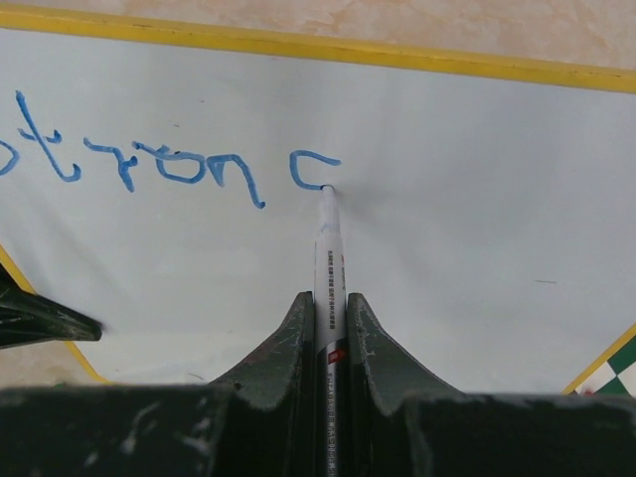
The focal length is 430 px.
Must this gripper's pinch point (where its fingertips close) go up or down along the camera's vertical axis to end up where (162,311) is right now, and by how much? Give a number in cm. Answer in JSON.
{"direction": "down", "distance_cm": 2.1}

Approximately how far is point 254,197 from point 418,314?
116mm

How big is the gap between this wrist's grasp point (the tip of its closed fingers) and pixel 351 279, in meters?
0.07

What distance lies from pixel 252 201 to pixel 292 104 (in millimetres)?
51

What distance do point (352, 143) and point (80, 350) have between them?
247 millimetres

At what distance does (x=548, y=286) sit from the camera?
212 mm

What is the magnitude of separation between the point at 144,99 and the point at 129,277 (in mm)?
112

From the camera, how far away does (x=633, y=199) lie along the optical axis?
168mm

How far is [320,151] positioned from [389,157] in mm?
26

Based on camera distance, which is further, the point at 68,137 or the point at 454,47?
the point at 454,47

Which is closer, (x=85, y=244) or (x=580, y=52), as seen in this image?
(x=85, y=244)

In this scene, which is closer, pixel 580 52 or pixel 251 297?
pixel 251 297

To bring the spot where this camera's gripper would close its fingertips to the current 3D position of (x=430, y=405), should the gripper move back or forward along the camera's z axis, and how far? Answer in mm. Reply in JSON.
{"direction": "back", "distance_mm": 117}

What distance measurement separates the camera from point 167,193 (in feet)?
0.62

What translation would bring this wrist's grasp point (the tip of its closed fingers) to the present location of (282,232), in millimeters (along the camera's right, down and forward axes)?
(-22, -24, 51)

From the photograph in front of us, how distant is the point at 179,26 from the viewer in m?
0.14

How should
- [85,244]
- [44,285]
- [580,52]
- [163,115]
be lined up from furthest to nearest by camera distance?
1. [580,52]
2. [44,285]
3. [85,244]
4. [163,115]

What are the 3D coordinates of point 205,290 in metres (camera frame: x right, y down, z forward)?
(-0.061, 0.028, 0.239)

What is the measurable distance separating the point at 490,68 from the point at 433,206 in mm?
62

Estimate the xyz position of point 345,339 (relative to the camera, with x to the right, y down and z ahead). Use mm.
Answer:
(6, 23, 99)

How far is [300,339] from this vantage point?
0.09m

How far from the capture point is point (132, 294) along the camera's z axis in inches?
9.74

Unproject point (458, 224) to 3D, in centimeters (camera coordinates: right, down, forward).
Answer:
(6.2, -0.6, 18.7)

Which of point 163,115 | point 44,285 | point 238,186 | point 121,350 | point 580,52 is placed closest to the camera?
point 163,115

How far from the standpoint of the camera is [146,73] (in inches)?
5.87

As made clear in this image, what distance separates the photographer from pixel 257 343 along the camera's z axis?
276 mm

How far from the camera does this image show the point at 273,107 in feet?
0.51
